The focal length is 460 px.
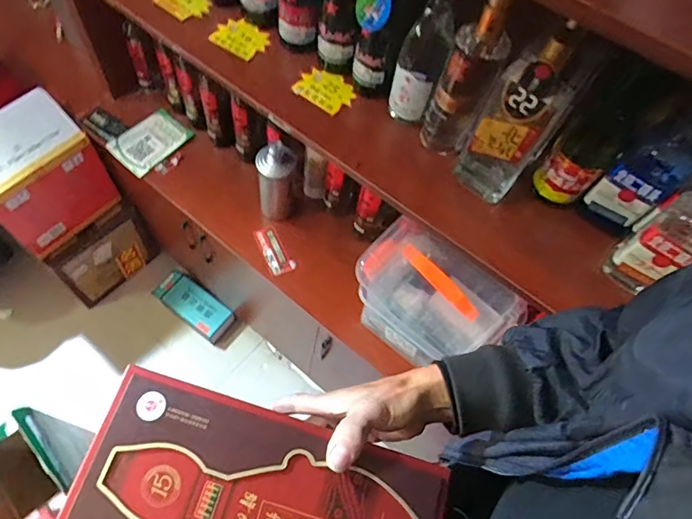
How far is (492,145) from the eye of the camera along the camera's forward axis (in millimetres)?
621

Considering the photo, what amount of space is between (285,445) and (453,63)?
0.51 metres

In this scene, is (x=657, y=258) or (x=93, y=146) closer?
(x=657, y=258)

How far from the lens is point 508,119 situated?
0.58 meters

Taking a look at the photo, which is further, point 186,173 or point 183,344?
point 183,344

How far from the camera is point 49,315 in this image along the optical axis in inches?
57.59

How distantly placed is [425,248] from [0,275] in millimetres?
1333

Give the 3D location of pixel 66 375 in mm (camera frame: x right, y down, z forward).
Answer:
(-882, 368, 1383)

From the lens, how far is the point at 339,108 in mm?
761

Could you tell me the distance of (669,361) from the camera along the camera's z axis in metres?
0.25

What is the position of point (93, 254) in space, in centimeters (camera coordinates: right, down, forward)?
(-76.2, -1.6, 134.3)

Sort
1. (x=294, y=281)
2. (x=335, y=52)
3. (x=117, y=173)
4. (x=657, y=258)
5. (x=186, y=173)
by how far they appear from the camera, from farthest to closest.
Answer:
(x=117, y=173) → (x=186, y=173) → (x=294, y=281) → (x=335, y=52) → (x=657, y=258)

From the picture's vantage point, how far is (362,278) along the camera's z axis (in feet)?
2.71

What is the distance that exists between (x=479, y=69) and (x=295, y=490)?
0.52 m

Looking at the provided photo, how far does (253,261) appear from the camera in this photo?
38.71 inches

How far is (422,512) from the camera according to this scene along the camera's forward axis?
37.1cm

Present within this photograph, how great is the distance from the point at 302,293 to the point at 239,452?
613 mm

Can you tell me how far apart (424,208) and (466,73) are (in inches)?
7.40

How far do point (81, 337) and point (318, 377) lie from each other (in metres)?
0.81

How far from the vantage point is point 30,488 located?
903mm

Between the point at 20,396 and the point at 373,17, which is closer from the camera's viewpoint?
the point at 373,17

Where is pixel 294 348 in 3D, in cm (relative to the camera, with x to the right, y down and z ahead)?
(-15.3, 26.1, 132.6)

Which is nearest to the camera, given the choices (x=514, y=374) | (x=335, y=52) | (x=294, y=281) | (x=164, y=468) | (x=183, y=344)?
(x=164, y=468)
